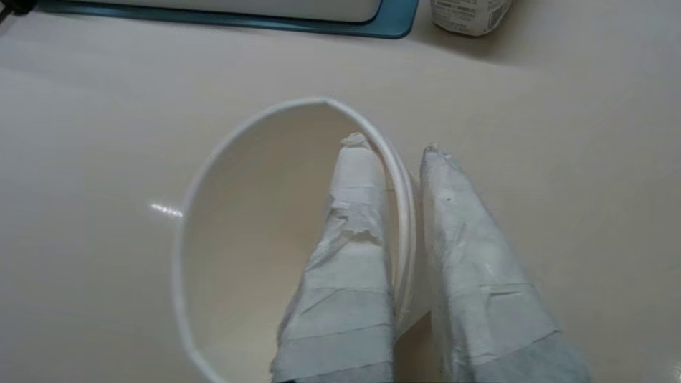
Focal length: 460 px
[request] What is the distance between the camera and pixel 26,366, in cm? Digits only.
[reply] 24.0
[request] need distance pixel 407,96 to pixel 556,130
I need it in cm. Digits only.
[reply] 8.3
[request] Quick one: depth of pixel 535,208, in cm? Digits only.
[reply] 22.1
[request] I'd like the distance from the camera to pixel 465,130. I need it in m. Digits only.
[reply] 0.249
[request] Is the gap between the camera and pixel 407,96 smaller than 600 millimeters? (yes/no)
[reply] yes
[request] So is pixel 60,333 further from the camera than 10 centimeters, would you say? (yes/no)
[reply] yes
